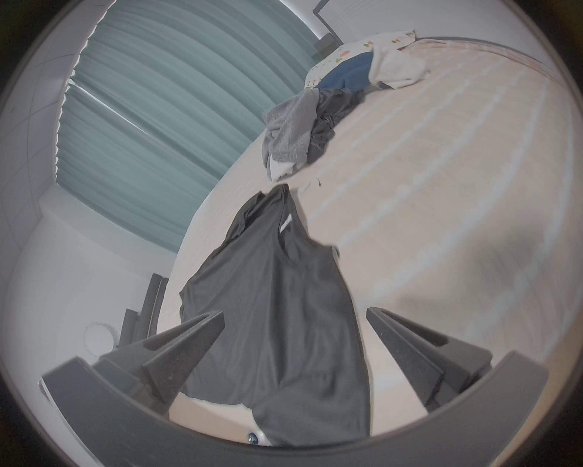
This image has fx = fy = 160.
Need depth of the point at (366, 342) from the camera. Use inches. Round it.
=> 5
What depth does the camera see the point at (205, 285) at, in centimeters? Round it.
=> 42
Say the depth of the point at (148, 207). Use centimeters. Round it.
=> 163
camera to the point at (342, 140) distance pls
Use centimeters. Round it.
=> 30
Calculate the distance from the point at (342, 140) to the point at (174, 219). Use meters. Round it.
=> 2.35
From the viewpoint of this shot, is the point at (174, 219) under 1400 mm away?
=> no
